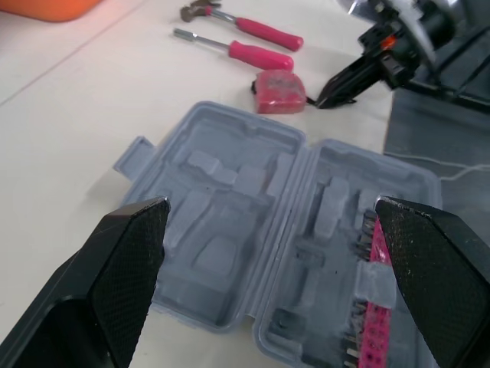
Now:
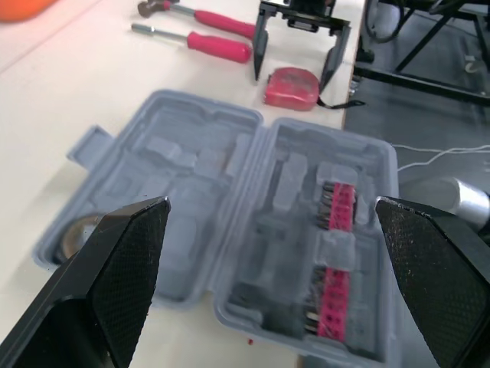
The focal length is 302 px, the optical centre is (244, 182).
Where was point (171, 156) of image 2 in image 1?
[211, 171]
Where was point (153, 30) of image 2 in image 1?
[195, 36]
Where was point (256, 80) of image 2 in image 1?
hidden
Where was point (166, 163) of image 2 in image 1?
[207, 178]
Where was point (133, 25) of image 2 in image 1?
[175, 30]
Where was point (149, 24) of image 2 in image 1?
[191, 30]
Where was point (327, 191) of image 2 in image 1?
[368, 219]
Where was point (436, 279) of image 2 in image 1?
on the gripper
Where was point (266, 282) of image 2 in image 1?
[306, 311]
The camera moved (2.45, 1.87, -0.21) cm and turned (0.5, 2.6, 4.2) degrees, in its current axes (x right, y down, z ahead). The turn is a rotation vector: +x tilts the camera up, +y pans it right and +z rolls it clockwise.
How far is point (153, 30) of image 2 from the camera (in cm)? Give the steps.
Same point in image 1: (195, 36)
Lens distortion: small
Without the rotation = (195, 36) rotated by (-0.5, -2.6, -4.2) degrees = (171, 42)
Parallax in x = 171 − 153 = 18 px
Pixels from centre = 171 − 244 = -73 px
Depth = (focal length × move right − pixels from centre × move ahead) / parallax = (302 × 2.45 − (-73) × (-0.21)) / 18 = (739.9 − 15.33) / 18 = 724.57 / 18 = 40.3 cm
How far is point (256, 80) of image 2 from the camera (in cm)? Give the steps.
Same point in image 1: hidden, so can't triangulate
Estimated depth ≈ 36.0 cm
